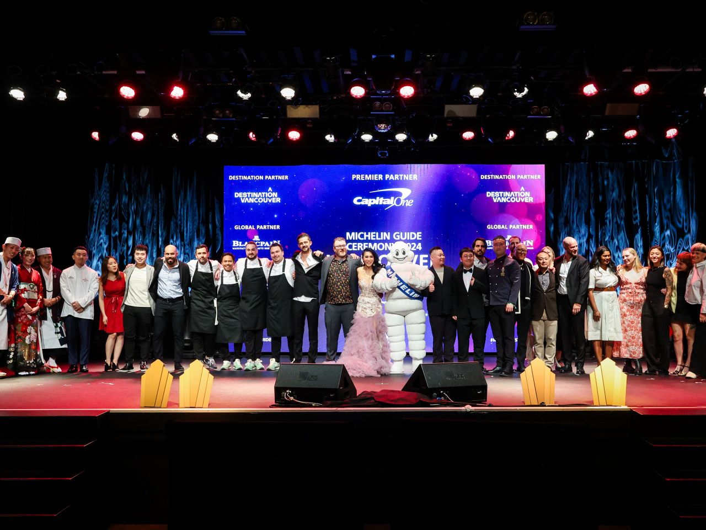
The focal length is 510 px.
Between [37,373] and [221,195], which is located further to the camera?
[221,195]

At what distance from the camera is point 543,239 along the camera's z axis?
8656 millimetres

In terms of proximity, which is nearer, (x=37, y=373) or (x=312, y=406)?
(x=312, y=406)

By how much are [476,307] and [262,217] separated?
401cm

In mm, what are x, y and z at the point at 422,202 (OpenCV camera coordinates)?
(1190, -1076, 8734)

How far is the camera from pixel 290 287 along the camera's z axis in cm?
686

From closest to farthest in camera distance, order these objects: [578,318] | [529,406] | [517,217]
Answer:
1. [529,406]
2. [578,318]
3. [517,217]

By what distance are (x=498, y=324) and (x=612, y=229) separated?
3818mm

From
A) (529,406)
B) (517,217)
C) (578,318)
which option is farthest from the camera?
(517,217)

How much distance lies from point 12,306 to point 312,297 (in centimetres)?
379

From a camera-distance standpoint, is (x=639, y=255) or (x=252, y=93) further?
(x=639, y=255)

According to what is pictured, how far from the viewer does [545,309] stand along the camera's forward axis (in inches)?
259

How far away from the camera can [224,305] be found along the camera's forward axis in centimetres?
682

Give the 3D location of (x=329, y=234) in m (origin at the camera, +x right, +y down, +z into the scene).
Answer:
(-0.41, -0.53, 8.72)

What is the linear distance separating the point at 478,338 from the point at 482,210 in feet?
9.22

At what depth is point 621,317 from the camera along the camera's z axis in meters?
6.46

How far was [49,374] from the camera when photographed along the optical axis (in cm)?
661

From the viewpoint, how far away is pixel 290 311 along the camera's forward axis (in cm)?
686

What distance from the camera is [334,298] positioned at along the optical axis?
21.7 feet

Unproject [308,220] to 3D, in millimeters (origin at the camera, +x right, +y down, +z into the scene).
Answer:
(-772, -772, 8727)

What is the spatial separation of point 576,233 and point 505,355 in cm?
352

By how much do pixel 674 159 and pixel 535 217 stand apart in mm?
2541

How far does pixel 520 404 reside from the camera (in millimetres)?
4520
